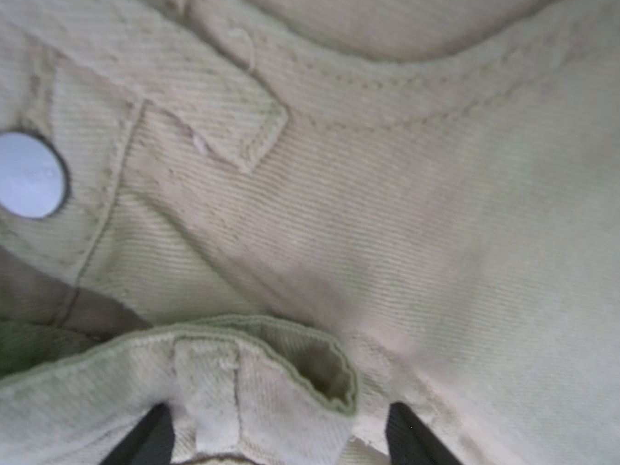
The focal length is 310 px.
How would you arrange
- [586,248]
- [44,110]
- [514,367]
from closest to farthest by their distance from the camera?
[44,110] < [586,248] < [514,367]

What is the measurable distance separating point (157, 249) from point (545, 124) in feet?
0.294

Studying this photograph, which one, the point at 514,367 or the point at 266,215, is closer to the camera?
the point at 266,215

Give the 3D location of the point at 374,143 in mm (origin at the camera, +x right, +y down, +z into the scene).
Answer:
(13, -18, 69)

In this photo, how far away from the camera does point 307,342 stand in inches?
3.47

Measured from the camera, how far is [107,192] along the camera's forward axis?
0.227 ft

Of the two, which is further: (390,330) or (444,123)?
(390,330)

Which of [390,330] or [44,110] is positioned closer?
[44,110]

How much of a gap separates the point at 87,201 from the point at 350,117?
2.46 inches

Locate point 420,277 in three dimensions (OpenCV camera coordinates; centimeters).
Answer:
(3.0, 1.2, 8.9)

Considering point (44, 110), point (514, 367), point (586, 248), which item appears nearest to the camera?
point (44, 110)

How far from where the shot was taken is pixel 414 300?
0.093 m

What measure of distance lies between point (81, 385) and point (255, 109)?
77mm

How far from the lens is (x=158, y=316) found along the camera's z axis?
3.23 inches

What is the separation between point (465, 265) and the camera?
86 mm

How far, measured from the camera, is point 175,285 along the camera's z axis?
8.0 cm

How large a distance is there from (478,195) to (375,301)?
3.8cm

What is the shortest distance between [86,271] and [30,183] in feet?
0.076

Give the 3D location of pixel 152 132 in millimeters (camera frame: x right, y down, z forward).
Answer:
(-35, -21, 65)

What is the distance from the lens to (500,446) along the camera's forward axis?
0.136 m

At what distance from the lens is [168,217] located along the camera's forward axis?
78 millimetres

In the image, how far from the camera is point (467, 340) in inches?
3.98
